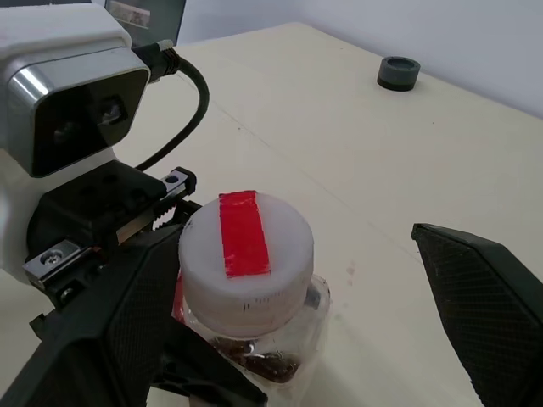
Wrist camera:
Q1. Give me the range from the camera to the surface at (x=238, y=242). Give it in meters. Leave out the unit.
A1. 0.096

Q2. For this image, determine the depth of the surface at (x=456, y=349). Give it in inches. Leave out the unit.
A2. 3.1

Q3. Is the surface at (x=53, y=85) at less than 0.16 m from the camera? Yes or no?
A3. Yes

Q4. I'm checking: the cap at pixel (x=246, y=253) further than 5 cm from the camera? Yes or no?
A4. Yes

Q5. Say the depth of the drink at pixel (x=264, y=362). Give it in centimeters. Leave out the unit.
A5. 11.3

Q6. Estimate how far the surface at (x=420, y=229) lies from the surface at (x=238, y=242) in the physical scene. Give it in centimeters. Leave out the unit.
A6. 5.3

